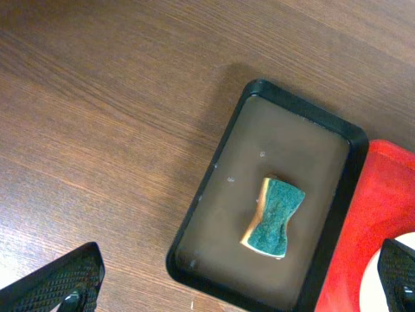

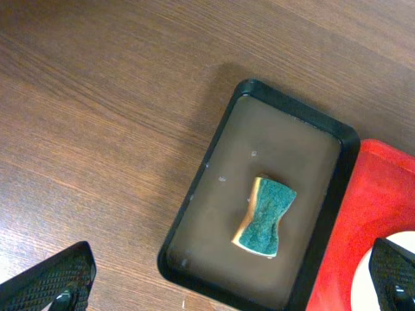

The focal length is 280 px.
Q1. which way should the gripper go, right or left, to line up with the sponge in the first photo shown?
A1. right

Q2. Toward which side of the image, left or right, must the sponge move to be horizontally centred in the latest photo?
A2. left

